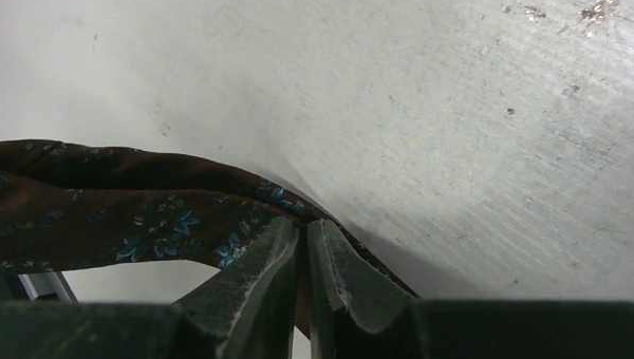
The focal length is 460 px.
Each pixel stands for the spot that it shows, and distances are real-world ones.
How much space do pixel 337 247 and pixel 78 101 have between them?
22.6cm

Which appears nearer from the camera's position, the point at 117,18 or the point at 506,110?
the point at 506,110

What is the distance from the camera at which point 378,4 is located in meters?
0.143

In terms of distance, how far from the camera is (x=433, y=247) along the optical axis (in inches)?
5.33

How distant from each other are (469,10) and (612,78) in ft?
0.132

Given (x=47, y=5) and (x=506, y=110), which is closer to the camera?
(x=506, y=110)

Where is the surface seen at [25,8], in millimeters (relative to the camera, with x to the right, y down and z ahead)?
(-207, -121, 318)

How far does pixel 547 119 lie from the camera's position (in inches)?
4.52

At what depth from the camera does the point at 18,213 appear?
121mm

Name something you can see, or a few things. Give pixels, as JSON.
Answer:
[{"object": "tie", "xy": [109, 214]}]

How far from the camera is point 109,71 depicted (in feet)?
0.811

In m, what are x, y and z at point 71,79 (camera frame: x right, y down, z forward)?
(-0.151, -0.061, 0.277)

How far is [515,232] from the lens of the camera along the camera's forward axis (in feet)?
0.398

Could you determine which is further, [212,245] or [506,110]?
[212,245]

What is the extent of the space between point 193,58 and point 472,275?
0.146 meters

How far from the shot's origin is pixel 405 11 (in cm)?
13.7

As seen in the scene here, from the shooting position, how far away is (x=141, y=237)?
138 millimetres
